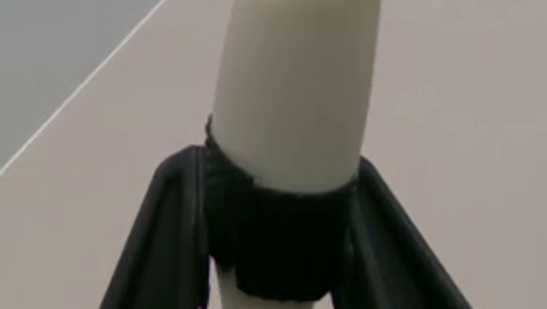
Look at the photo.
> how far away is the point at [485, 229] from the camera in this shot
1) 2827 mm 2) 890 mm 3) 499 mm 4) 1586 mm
3
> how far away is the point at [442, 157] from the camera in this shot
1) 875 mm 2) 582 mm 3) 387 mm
2
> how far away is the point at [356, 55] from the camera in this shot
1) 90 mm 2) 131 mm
1
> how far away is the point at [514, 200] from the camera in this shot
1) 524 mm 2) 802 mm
1
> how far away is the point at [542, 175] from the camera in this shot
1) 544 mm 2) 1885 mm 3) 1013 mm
1
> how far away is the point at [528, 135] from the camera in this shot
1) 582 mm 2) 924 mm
1
